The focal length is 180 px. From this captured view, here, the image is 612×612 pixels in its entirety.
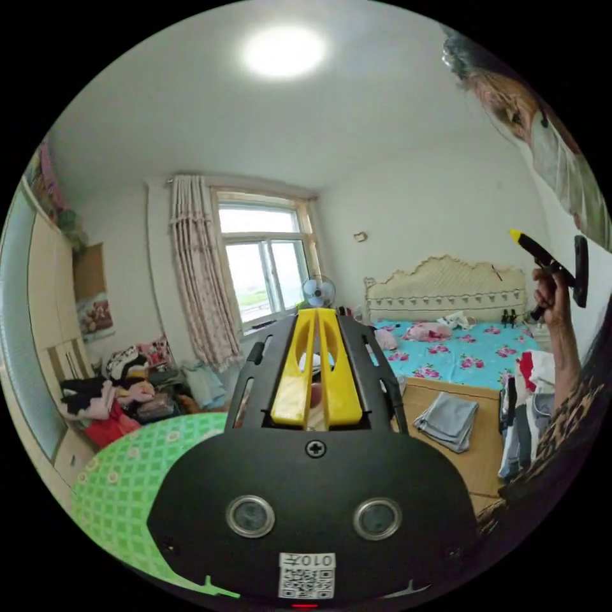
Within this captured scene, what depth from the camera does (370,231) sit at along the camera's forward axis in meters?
3.02

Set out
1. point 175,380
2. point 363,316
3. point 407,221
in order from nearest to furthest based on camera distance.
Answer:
1. point 175,380
2. point 407,221
3. point 363,316

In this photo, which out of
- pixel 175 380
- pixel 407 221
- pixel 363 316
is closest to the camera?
pixel 175 380

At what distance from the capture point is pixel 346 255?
3.55 metres

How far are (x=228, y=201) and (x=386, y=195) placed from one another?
2822 mm

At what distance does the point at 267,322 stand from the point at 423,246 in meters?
2.90

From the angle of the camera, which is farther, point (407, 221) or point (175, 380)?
point (407, 221)

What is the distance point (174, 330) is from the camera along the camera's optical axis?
1.99 metres

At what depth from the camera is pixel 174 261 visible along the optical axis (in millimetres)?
1977

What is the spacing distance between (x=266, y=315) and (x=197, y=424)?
2.69m

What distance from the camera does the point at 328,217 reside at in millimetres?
3658

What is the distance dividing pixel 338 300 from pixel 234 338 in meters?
2.37

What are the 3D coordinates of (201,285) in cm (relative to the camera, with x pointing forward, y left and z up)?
(209.0, 138.5, 34.8)

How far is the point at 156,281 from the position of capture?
184.9cm

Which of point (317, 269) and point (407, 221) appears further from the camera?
point (317, 269)

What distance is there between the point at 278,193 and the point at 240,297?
2.30m

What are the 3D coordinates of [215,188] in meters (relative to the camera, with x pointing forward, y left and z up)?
(2.356, 1.549, 2.075)

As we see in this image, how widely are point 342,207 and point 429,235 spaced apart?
75.19 inches

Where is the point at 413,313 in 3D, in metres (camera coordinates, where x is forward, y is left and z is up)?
(2.653, -1.743, -0.022)

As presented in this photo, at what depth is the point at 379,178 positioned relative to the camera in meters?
2.59

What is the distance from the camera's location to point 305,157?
2394 mm

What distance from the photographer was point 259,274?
3.37 meters

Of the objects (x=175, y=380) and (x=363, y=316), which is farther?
(x=363, y=316)
